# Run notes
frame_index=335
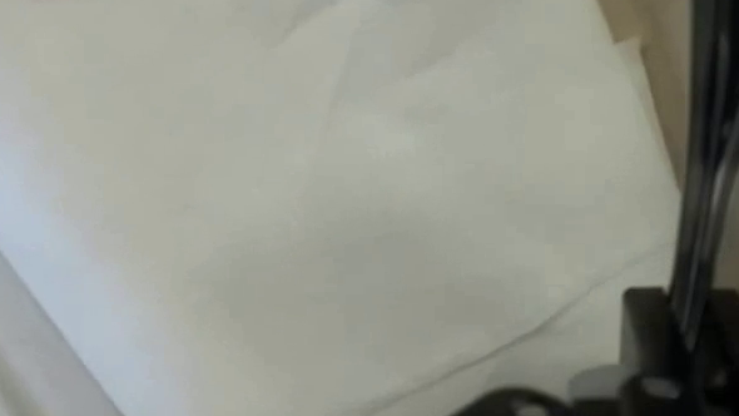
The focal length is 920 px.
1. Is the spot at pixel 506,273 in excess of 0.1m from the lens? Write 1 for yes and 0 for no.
1
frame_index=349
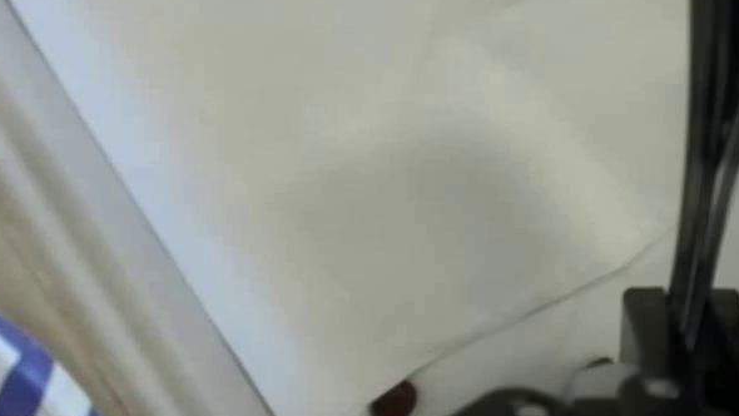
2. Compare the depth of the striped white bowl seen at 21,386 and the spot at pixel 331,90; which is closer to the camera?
The striped white bowl seen at 21,386
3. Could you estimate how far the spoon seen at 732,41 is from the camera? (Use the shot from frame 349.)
0.120m
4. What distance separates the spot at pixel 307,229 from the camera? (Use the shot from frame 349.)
0.177m
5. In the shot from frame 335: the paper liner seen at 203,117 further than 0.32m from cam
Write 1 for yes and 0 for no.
0
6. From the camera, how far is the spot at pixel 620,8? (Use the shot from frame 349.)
0.175m
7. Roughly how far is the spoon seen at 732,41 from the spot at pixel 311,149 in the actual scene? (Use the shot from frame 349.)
0.080m
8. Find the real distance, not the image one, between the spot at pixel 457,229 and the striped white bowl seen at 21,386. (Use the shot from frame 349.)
0.082m
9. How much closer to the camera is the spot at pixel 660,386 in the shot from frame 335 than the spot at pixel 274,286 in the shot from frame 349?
0.057m
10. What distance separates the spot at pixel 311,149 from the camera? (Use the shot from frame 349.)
0.173m
